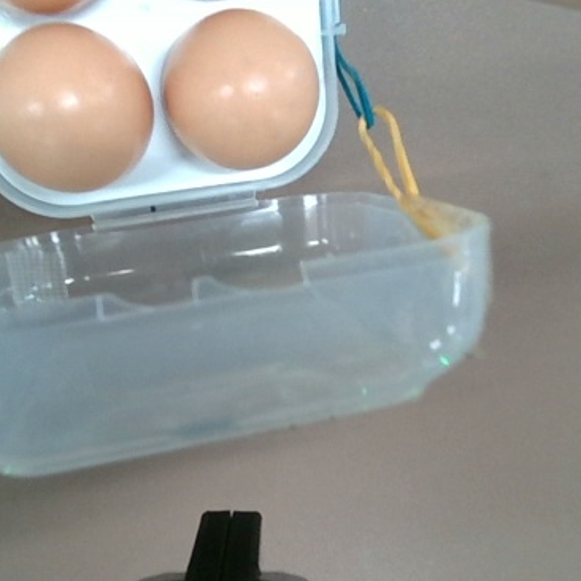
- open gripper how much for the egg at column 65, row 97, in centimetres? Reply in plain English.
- Close to 4.1 centimetres.
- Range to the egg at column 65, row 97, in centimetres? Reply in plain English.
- It's about 14.7 centimetres away.
